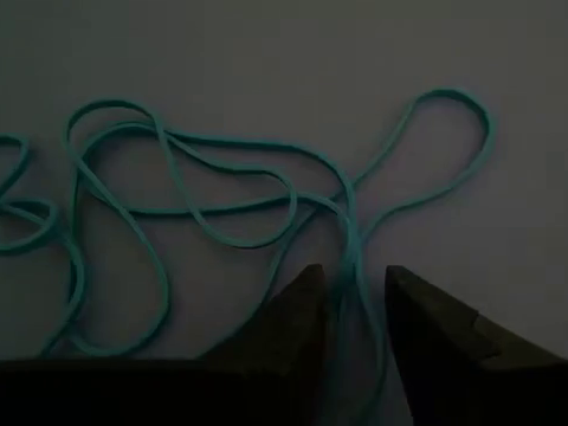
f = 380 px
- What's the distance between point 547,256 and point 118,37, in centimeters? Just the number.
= 17
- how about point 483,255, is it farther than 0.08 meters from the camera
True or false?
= true
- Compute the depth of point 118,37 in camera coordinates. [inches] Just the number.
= 6
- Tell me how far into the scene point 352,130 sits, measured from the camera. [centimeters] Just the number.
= 13
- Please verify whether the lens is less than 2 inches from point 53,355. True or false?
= false
